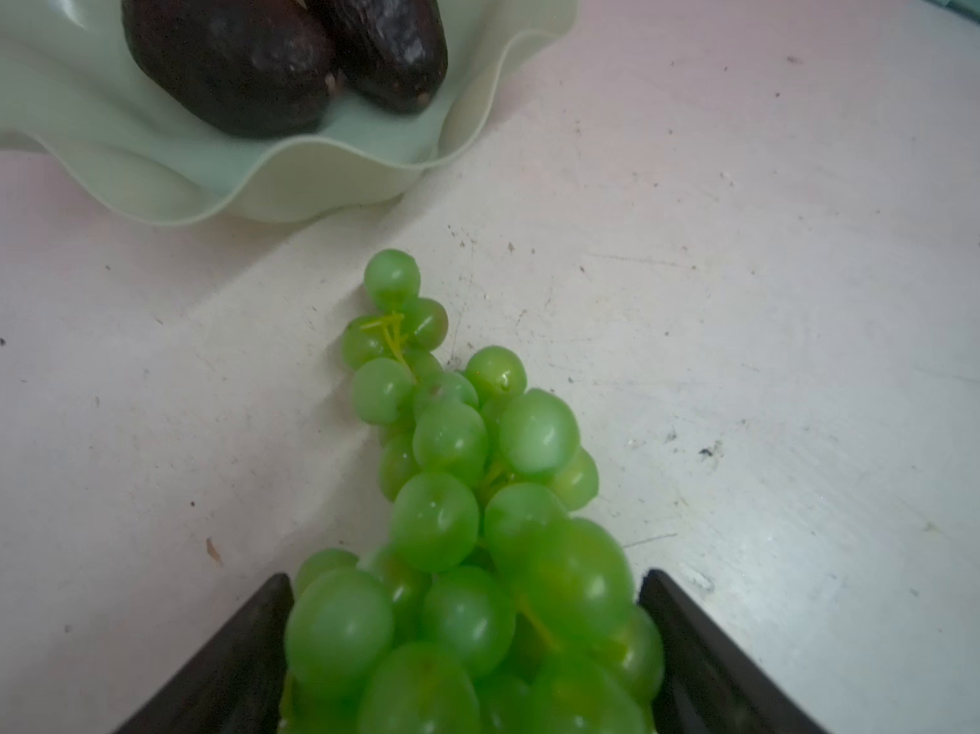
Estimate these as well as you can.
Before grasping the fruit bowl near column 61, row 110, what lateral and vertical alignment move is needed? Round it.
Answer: left: 14cm and up: 9cm
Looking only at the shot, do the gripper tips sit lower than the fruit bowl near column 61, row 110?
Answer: yes
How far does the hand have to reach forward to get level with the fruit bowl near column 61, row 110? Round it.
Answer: 12cm
